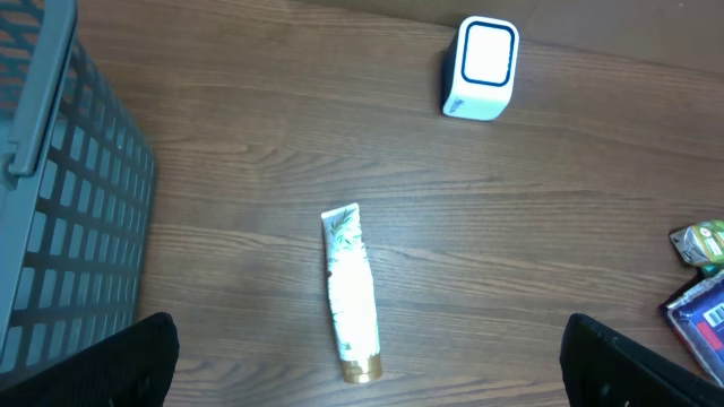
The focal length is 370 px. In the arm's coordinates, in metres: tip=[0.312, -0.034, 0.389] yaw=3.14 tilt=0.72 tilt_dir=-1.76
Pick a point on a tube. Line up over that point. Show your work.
Tube: at (351, 287)
Spot straight below the gripper: (312, 305)
Gap right in the picture ≈ 0.044 m
Gap up in the picture ≈ 0.022 m
Picture right, in the arm's axes = (cos(yaw), sin(yaw)) = (cos(3.14), sin(3.14)) = (-1.000, 0.002)
Picture up, in the arm's axes = (-sin(yaw), cos(yaw)) = (-0.002, -1.000)
Move = gap right × picture right + gap up × picture up = 0.044 × (-1.000, 0.002) + 0.022 × (-0.002, -1.000) = (-0.044, -0.022) m
Target = tip + move = (0.312, -0.034) + (-0.044, -0.022) = (0.268, -0.056) m
Distance to move = √((-0.044)² + (-0.022)²) = 0.049 m
Lined up before moving (within 0.02 m)? 0.049 ≥ 0.02, so no
